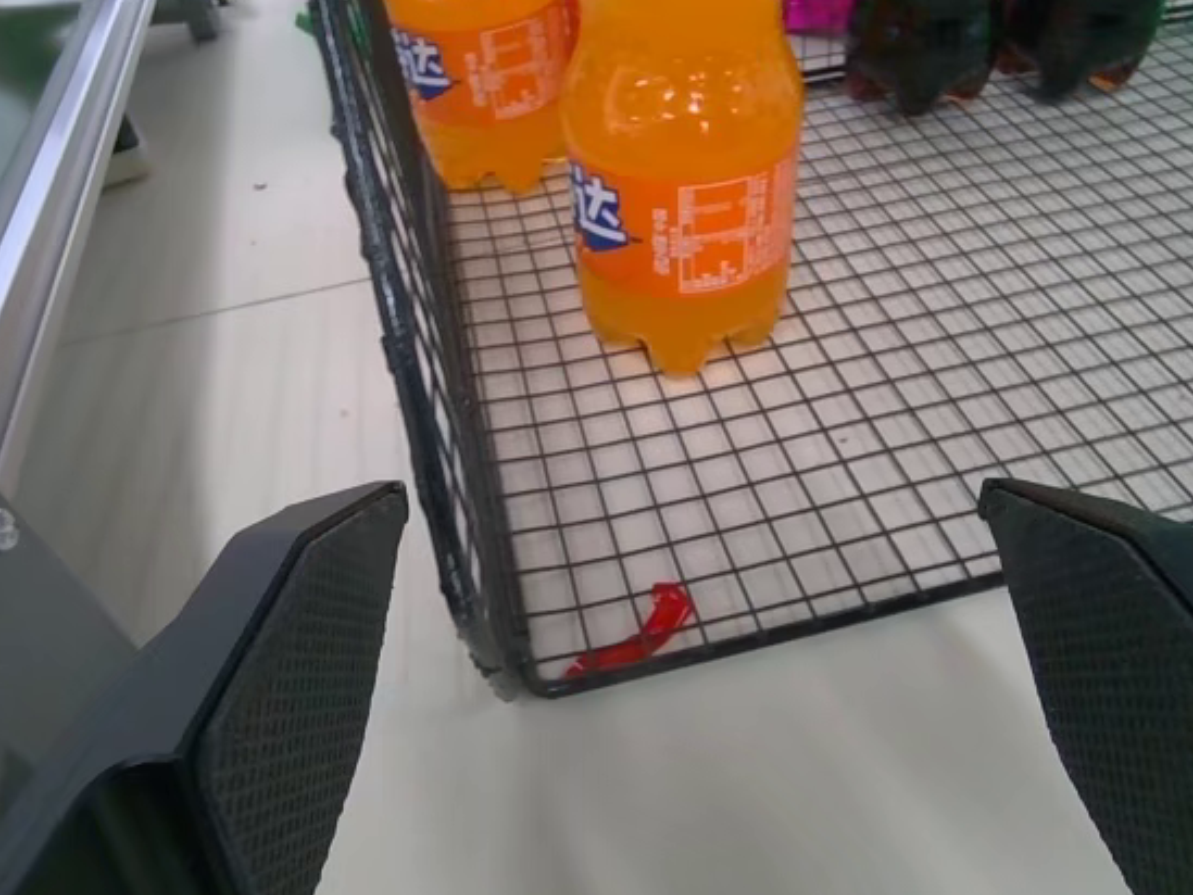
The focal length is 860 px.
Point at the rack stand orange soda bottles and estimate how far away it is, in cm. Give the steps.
Pixel: (681, 135)
Opposite edges: (566, 136), (800, 136)
Span in pixels = 800 − 566 = 234 px
Actual span ≈ 5.8 cm
Depth = focal length × actual span / span in pixels = 860 × 5.8 / 234 = 21.3 cm
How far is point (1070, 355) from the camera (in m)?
0.247
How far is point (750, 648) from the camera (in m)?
0.188
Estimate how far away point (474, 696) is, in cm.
18.6
